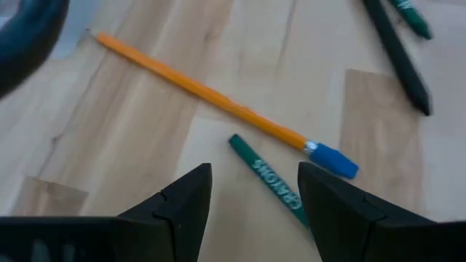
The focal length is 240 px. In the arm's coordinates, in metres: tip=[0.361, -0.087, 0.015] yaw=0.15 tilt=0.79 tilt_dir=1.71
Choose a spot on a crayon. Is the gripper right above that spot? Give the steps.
Crayon: pixel (269, 180)
Where the gripper would land: (253, 184)
Offset right in the image ≈ 0.007 m
Offset up in the image ≈ 0.001 m
Image right, in the arm's axes = (cos(yaw), sin(yaw)) = (cos(0.15), sin(0.15)) = (0.989, 0.149)
Image up, in the arm's axes = (-sin(yaw), cos(yaw)) = (-0.149, 0.989)
Move = offset right · image right + offset up · image up = 0.007 · (0.989, 0.149) + 0.001 · (-0.149, 0.989) = (0.007, 0.002) m
New position = tip + move = (0.361, -0.087) + (0.007, 0.002) = (0.368, -0.085) m
Distance to move = √(0.007² + 0.002²) = 0.007 m
Lined up (within 0.02 m)? 0.007 < 0.02, so yes
